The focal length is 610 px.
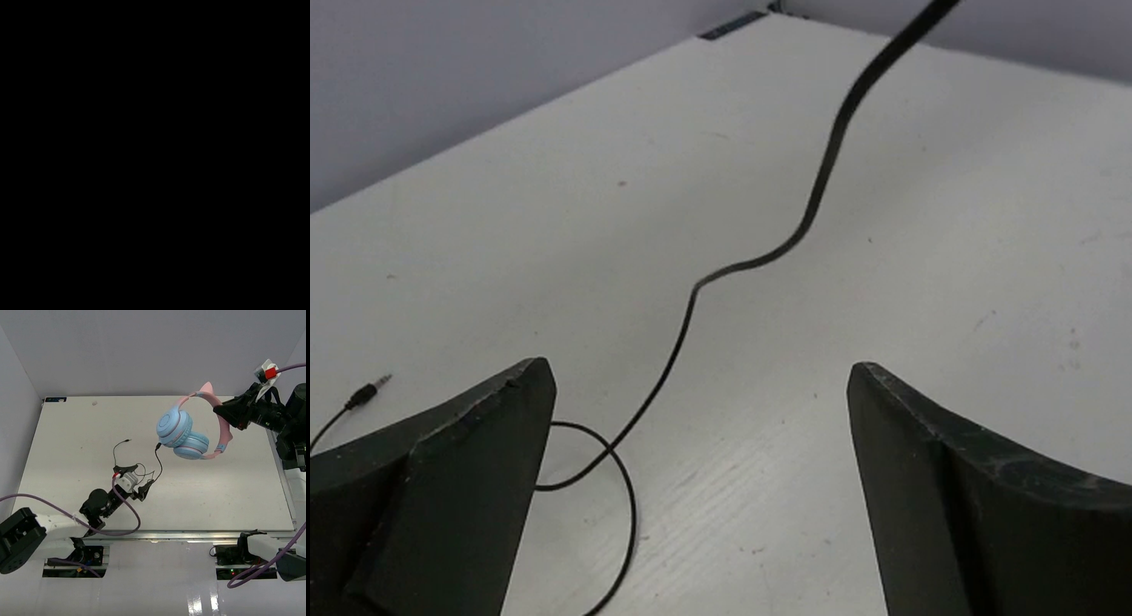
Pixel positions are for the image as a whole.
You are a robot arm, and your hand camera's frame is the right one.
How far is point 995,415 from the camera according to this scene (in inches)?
12.64

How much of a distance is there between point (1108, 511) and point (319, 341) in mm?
505

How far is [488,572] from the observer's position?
11.3 centimetres

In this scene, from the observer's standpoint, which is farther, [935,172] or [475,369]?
[935,172]

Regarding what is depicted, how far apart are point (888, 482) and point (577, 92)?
682 millimetres

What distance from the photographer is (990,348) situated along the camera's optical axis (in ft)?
1.16

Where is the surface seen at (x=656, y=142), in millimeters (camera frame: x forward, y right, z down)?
(587, -63, -162)

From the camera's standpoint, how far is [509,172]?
1.910ft

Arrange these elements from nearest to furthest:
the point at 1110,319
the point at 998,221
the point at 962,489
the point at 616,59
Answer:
the point at 962,489 → the point at 1110,319 → the point at 998,221 → the point at 616,59

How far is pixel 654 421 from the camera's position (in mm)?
347

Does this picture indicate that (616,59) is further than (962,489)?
Yes

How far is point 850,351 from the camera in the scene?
1.203ft

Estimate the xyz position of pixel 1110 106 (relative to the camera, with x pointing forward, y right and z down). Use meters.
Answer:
(0.531, 0.346, -0.179)

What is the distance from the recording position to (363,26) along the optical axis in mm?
543

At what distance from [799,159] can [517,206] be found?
0.25 metres

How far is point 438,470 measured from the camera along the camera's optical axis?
0.307 ft

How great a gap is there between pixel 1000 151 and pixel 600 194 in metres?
0.34

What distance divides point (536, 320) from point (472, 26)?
1.207 ft

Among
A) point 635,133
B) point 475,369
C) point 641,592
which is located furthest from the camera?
point 635,133

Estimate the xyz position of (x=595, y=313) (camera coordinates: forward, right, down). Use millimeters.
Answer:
(420, -87, 3)

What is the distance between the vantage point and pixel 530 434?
136mm

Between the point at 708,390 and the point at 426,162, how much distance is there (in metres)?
0.45

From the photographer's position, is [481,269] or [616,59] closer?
[481,269]
